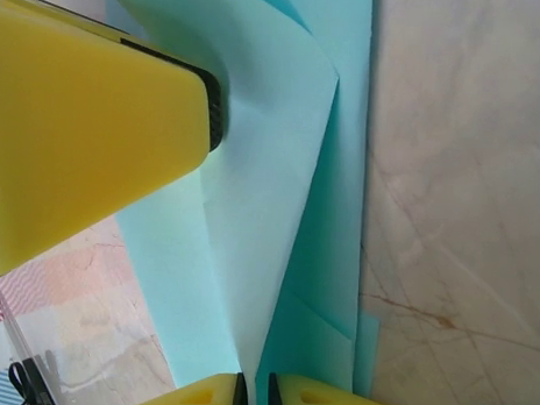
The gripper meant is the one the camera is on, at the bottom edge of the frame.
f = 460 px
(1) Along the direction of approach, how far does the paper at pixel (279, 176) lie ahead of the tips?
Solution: 0.4 in.
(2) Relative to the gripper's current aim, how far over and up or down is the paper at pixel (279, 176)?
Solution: Right by 0.1 in, up by 1.7 in.
